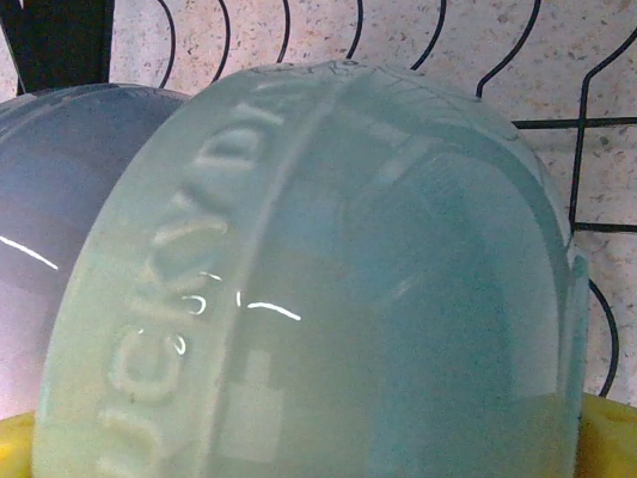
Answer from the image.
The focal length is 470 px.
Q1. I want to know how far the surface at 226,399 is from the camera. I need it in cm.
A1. Roughly 6.1 cm.

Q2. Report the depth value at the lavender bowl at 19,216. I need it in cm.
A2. It's about 9.3 cm away.

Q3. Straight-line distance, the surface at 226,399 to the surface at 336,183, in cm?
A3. Roughly 3.4 cm.

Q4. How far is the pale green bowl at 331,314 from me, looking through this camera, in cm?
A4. About 6.4 cm.

